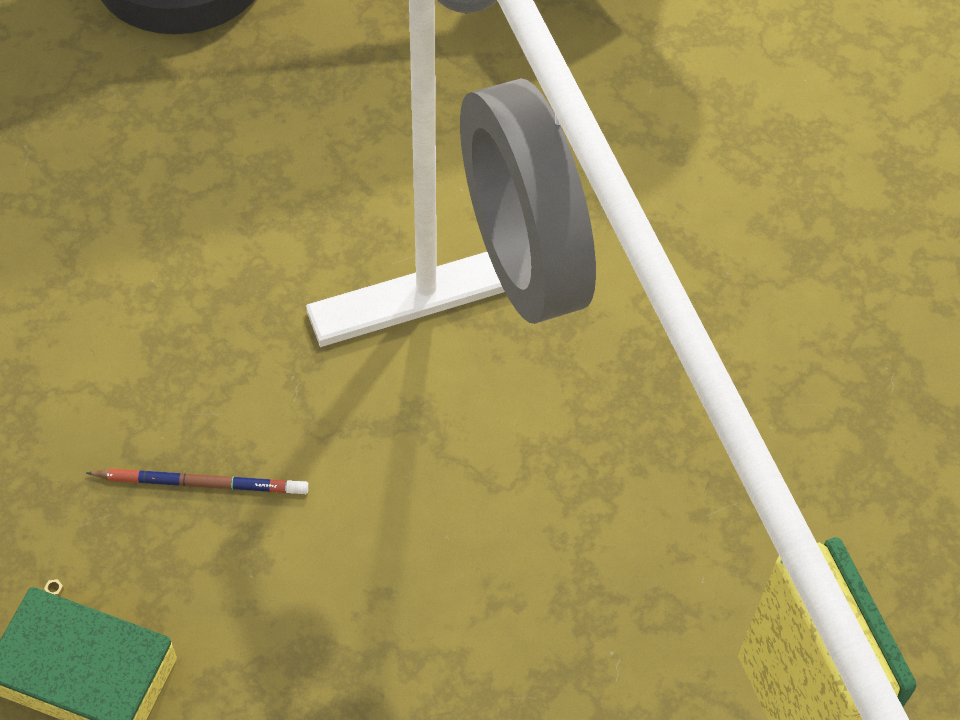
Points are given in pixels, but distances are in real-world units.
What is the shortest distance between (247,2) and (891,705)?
0.863 metres

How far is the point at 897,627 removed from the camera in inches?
40.10

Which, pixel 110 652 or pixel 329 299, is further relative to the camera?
pixel 329 299

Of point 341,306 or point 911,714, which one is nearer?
point 911,714

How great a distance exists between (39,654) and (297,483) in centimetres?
18.8

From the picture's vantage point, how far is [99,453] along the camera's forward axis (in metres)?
1.072

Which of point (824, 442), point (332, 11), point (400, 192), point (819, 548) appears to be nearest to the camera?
point (819, 548)

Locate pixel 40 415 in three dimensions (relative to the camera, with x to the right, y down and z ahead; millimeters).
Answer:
(-283, 36, 1085)

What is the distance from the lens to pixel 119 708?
3.122ft

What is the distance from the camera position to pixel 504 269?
0.791 meters

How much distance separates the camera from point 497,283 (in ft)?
3.712

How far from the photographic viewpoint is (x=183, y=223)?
1168 mm

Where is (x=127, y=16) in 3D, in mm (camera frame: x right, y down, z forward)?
(-262, -255, 1251)

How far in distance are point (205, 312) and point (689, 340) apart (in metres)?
0.563

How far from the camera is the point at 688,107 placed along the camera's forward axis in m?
1.231

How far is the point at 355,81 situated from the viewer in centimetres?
123.8

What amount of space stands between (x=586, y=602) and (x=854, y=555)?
0.171 metres
